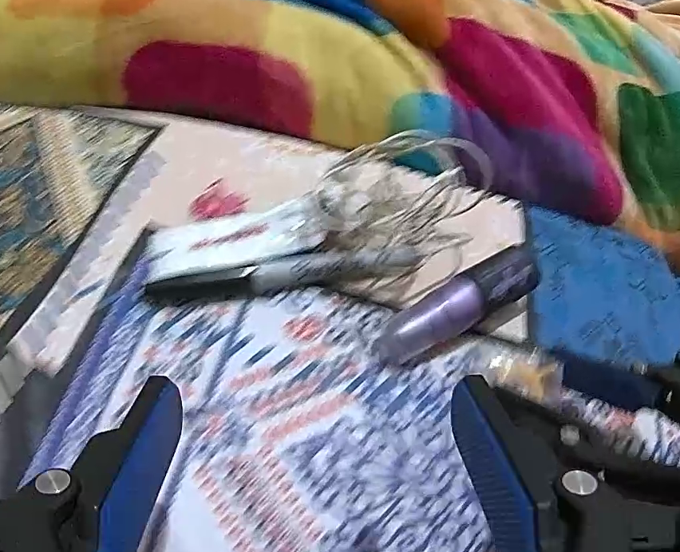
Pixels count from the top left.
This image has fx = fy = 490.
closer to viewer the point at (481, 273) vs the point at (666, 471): The point at (666, 471).
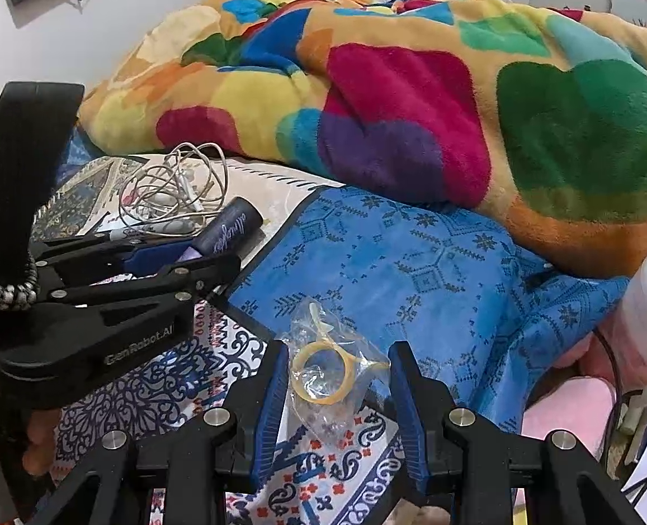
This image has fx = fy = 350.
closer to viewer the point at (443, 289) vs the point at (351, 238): The point at (443, 289).
